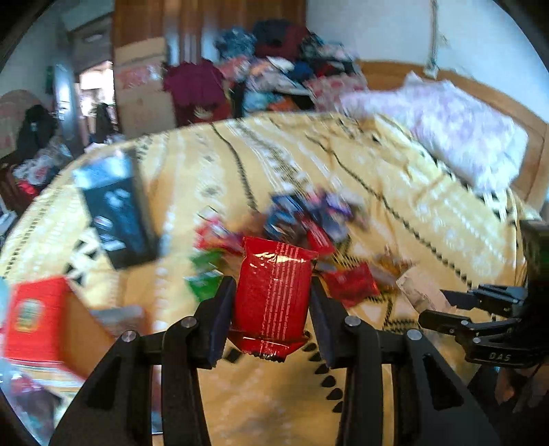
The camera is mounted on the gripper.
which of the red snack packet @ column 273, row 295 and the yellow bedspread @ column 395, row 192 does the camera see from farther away The yellow bedspread
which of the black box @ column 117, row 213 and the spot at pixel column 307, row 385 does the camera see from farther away The black box @ column 117, row 213
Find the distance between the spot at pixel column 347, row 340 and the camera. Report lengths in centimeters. Approximately 6.6 cm
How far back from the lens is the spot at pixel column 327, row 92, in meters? Approximately 1.146 m
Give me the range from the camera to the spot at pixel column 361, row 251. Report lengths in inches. Approximately 13.8 in
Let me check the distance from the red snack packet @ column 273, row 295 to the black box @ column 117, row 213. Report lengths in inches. Approximately 11.0 in
